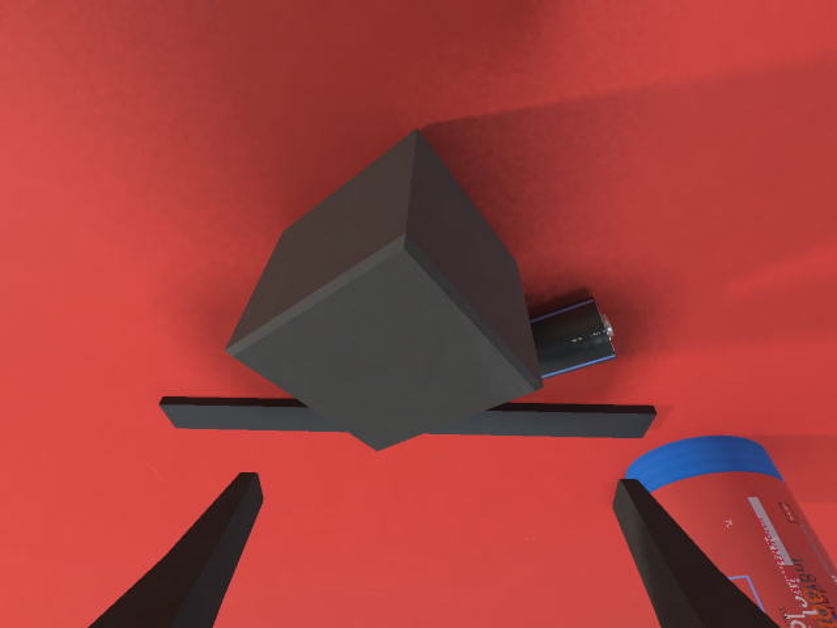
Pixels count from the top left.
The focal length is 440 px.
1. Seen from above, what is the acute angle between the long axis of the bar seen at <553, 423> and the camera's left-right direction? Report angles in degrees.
1
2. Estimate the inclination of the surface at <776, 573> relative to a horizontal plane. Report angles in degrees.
90
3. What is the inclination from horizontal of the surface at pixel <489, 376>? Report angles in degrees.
0
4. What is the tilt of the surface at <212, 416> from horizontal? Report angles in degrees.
0
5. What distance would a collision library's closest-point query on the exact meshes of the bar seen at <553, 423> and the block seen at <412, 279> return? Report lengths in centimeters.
3.9
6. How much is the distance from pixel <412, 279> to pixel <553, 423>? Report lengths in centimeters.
11.7
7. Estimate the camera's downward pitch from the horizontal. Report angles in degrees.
47
